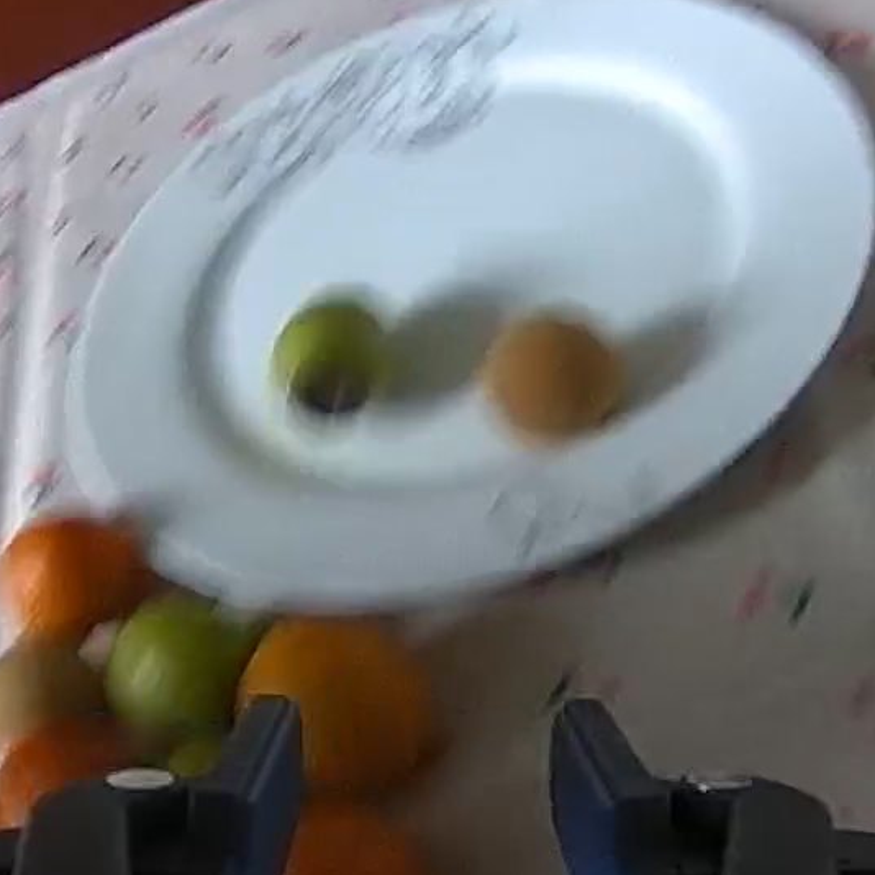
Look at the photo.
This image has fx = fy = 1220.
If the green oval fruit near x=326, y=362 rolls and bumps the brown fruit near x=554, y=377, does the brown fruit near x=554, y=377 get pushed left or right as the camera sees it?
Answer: Right.
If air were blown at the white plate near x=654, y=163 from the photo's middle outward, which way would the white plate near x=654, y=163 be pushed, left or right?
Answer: Right.
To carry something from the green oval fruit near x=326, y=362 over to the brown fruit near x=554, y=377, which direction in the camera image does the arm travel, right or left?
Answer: Right.
